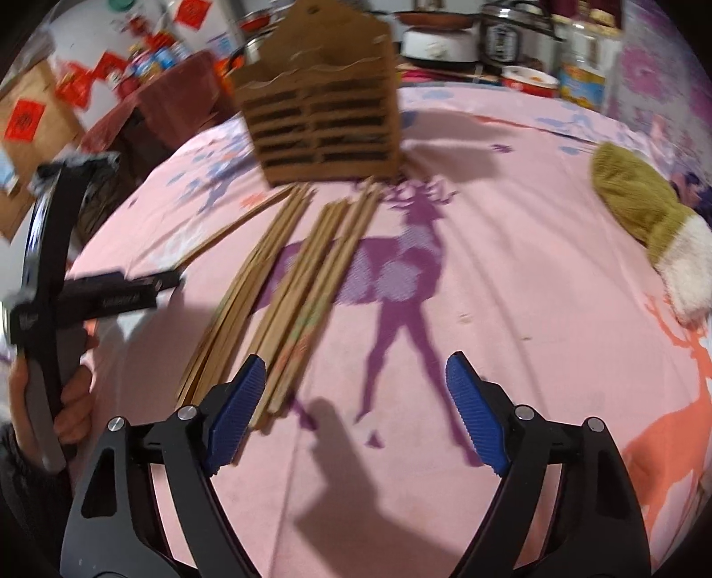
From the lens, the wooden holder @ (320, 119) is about 8.0 in away.
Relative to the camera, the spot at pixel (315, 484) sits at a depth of 4.1 in.
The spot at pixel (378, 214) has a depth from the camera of 8.3 in.
